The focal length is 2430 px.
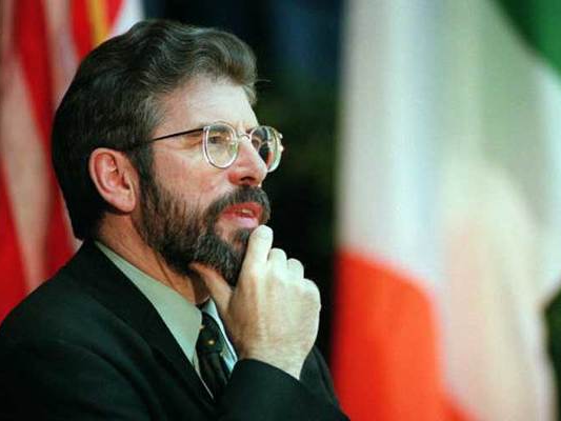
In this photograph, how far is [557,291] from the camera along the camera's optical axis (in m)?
7.72

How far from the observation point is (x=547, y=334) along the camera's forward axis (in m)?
9.41

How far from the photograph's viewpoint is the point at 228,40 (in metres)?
5.30

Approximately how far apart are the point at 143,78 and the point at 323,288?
504 centimetres

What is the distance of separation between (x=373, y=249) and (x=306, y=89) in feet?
8.52

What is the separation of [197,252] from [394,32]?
289 cm

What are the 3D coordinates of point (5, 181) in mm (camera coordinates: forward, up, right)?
(7573, 90, -858)

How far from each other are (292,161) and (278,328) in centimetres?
538

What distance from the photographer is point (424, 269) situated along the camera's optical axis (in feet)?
24.9

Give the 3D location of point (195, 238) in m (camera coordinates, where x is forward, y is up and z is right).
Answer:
(4.98, -0.06, -0.17)

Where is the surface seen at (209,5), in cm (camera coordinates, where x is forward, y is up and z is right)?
(1012, 85, -29)

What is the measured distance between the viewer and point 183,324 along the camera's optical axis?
4.92 metres

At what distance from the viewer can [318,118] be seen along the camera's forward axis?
10087 mm

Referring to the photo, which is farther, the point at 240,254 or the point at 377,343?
the point at 377,343

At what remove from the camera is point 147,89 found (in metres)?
5.05

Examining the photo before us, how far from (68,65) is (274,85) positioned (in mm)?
2670

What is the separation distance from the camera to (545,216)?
7.65 meters

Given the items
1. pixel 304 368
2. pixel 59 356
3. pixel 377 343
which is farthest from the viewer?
pixel 377 343

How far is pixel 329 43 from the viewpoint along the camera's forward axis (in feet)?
33.3

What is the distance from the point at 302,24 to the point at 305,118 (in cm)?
44

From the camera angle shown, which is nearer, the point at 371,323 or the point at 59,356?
the point at 59,356

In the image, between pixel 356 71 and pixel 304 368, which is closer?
pixel 304 368

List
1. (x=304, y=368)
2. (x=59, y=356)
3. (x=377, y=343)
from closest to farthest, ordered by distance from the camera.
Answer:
(x=59, y=356), (x=304, y=368), (x=377, y=343)
